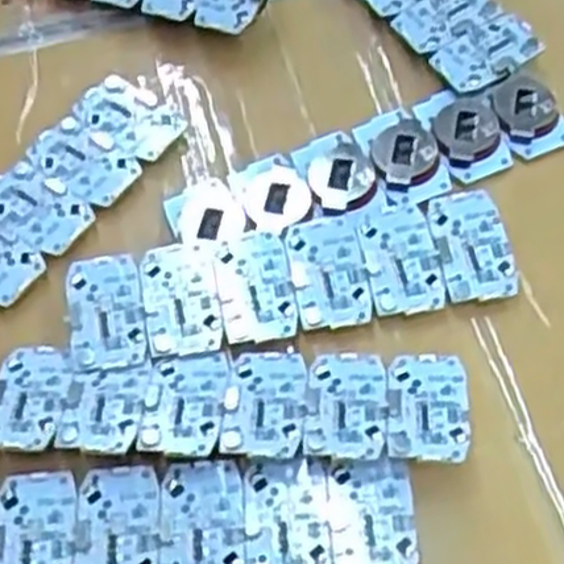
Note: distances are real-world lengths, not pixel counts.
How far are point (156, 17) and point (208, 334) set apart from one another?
103mm

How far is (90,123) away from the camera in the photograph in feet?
0.897

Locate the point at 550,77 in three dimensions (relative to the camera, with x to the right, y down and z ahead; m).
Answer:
(0.073, -0.056, 0.269)

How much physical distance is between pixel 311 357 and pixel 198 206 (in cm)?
5.2

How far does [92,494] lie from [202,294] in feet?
0.174

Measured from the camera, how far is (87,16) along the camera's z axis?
300 mm

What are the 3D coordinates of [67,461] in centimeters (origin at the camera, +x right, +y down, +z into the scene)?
(-4.7, 4.0, 22.4)

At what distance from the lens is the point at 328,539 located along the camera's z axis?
0.693 ft

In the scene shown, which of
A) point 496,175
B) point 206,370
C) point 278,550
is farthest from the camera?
point 496,175

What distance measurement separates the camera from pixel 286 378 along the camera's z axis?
0.231 meters

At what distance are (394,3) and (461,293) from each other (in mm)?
95

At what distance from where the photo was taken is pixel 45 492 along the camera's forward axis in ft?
0.730

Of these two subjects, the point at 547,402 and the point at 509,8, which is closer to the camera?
the point at 547,402

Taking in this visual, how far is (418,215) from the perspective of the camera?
0.250 m

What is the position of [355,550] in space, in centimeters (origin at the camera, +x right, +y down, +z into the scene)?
(1.5, 5.6, 21.0)

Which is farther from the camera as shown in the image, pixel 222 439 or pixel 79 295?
pixel 79 295

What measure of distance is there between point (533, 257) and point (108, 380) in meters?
0.108

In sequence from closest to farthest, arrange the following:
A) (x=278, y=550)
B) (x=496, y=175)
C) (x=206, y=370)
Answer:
(x=278, y=550), (x=206, y=370), (x=496, y=175)

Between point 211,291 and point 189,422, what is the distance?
3.5 centimetres

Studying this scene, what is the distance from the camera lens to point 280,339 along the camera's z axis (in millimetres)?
238

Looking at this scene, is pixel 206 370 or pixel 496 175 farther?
pixel 496 175

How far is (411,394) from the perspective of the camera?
22.5 cm

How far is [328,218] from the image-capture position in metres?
0.251
